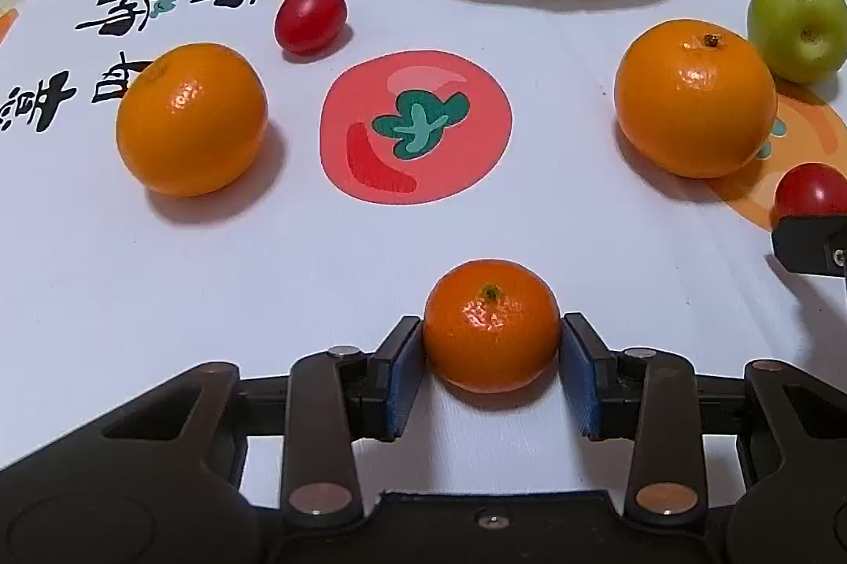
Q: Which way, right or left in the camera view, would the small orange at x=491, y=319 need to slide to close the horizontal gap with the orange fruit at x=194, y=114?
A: Left.
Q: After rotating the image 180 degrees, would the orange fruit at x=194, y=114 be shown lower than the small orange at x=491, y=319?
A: Yes.
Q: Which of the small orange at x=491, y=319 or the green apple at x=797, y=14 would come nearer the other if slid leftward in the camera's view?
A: The green apple.
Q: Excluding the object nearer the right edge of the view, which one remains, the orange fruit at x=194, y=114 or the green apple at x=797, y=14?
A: The orange fruit.
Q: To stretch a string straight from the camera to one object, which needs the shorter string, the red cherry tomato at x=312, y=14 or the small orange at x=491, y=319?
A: The small orange.
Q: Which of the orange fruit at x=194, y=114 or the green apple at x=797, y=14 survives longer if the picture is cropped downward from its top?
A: The orange fruit.
